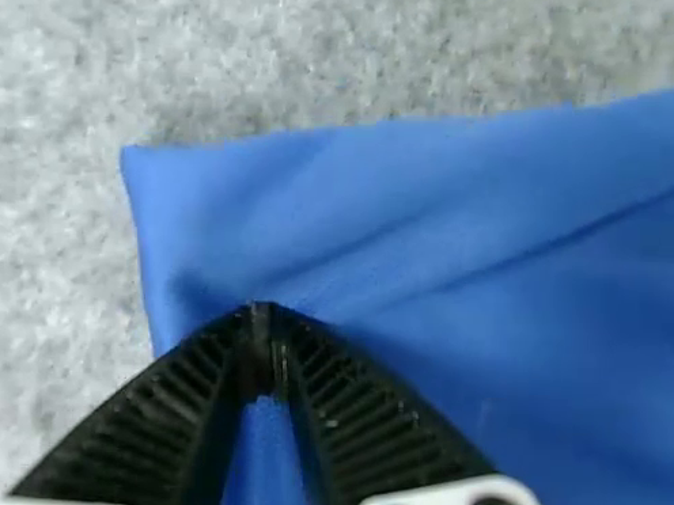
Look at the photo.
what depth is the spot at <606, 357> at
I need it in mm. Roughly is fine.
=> 125 mm.
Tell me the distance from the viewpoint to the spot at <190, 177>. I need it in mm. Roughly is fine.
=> 111 mm.
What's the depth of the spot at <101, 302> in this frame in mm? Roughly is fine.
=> 116 mm.
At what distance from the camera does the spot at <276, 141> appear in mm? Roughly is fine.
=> 112 mm.
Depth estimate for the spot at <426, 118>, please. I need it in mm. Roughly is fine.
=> 114 mm.
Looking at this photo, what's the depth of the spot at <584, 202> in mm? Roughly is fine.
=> 118 mm.
